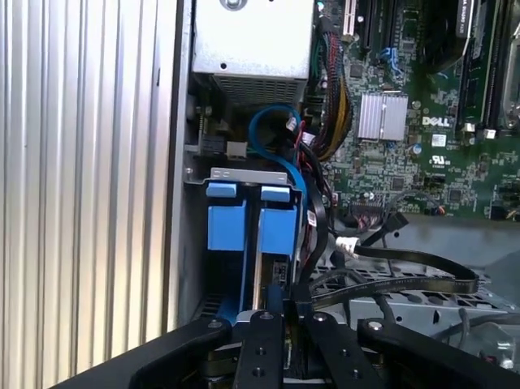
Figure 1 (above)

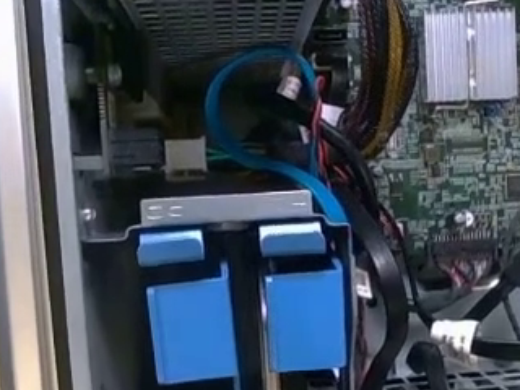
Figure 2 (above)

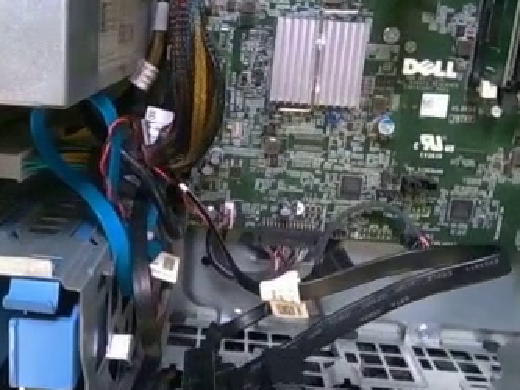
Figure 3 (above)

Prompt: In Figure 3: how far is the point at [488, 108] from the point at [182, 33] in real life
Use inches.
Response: roughly 6.5 inches

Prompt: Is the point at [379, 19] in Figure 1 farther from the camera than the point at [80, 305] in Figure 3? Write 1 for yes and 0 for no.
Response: 1

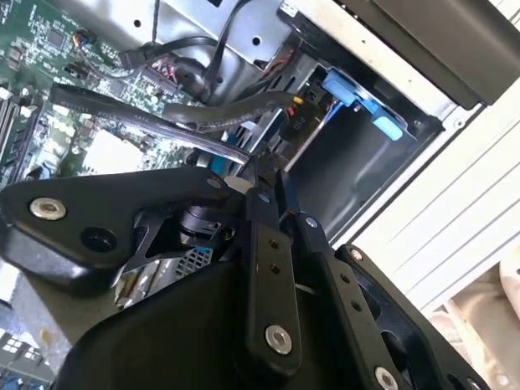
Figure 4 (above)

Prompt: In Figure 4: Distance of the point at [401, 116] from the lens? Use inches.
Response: roughly 6.6 inches

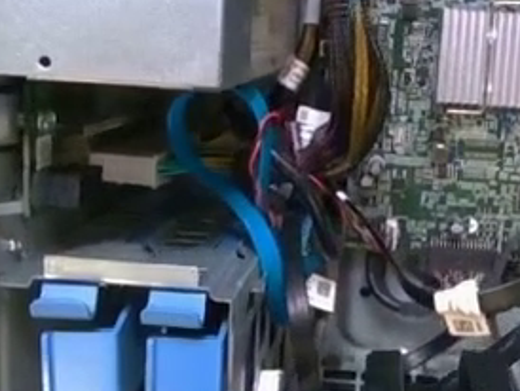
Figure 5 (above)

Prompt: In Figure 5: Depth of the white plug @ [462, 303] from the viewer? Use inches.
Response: roughly 8.8 inches

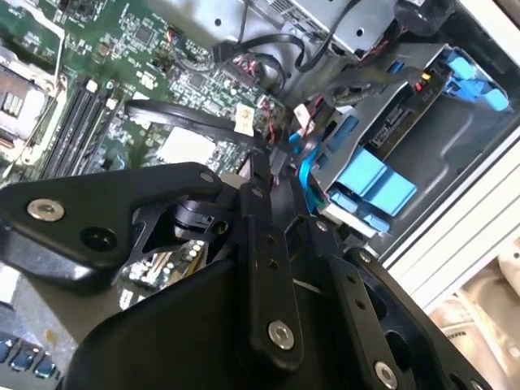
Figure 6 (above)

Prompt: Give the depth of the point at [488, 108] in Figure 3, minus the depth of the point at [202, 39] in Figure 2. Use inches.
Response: 4.2 inches

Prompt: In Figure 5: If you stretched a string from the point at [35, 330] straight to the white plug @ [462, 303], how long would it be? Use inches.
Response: roughly 5.3 inches

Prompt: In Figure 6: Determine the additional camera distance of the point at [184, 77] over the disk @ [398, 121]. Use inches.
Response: roughly 3.9 inches

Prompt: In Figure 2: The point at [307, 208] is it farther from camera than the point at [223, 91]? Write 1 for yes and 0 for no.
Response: 0

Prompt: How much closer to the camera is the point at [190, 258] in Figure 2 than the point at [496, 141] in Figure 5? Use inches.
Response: 6.3 inches

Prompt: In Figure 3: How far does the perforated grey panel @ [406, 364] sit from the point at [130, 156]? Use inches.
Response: roughly 7.6 inches

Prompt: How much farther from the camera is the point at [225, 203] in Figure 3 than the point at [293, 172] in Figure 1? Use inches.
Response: 3.7 inches

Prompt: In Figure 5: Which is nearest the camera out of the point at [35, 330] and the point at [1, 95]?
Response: the point at [1, 95]

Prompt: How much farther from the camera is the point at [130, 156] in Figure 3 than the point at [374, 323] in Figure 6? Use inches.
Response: 6.4 inches

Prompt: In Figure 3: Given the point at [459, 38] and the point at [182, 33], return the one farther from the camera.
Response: the point at [459, 38]

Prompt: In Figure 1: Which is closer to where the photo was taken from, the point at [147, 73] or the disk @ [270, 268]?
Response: the disk @ [270, 268]

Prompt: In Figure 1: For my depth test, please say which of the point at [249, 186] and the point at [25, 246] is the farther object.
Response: the point at [25, 246]

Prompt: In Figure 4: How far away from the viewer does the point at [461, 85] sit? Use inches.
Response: roughly 5.8 inches

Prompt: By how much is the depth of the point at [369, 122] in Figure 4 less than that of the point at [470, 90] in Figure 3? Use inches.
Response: 3.0 inches

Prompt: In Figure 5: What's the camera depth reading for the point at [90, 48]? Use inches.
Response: roughly 7.7 inches

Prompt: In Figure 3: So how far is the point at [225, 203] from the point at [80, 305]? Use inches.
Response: roughly 5.4 inches

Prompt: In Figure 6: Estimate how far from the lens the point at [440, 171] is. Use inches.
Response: roughly 9.1 inches

